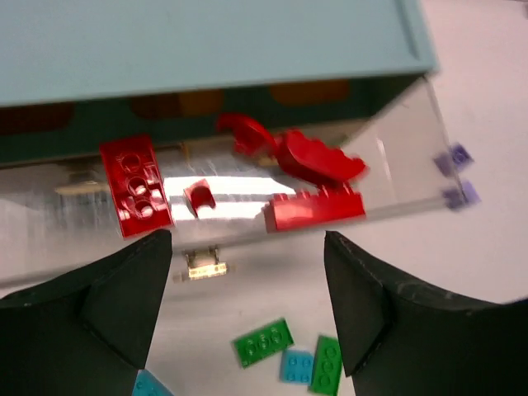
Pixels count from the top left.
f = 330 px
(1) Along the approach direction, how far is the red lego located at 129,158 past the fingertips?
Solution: Roughly 2.9 inches.
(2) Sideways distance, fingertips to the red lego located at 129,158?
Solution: Roughly 3.1 inches left.
